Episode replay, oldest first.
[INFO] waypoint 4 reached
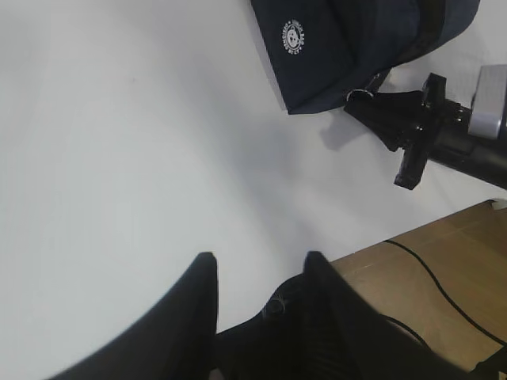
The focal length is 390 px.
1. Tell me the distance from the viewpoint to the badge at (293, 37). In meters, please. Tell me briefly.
Depth: 0.415 metres.
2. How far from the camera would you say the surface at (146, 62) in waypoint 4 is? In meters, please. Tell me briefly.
It's 0.448 metres away.
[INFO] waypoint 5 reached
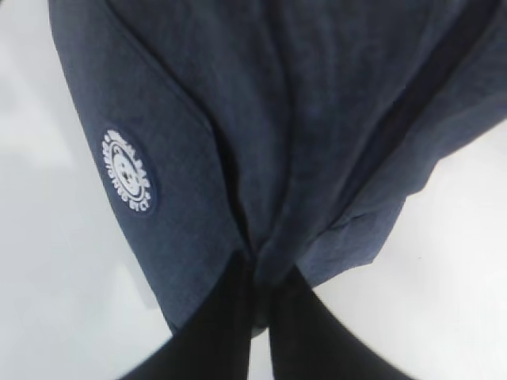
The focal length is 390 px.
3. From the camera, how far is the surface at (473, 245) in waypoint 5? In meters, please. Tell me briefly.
Roughly 0.250 metres.
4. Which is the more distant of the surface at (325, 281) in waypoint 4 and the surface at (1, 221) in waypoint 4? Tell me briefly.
The surface at (1, 221) in waypoint 4.
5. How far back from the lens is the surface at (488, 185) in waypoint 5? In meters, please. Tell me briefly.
It's 0.264 metres away.
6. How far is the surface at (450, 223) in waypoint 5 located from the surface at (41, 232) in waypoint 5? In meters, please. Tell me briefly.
About 0.252 metres.
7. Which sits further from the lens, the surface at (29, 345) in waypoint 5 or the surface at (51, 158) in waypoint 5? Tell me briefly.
That would be the surface at (51, 158) in waypoint 5.
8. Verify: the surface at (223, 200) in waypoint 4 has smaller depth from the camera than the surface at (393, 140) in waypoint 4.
no
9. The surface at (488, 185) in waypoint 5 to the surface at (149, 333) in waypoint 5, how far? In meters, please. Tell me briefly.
Best guess: 0.234 metres.
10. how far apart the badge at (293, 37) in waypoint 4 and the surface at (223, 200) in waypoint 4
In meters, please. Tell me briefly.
Roughly 0.194 metres.
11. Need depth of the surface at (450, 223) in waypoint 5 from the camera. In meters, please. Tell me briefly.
Roughly 0.253 metres from the viewpoint.
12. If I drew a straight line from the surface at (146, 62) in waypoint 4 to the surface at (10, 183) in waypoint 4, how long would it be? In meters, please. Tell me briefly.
The distance is about 0.190 metres.
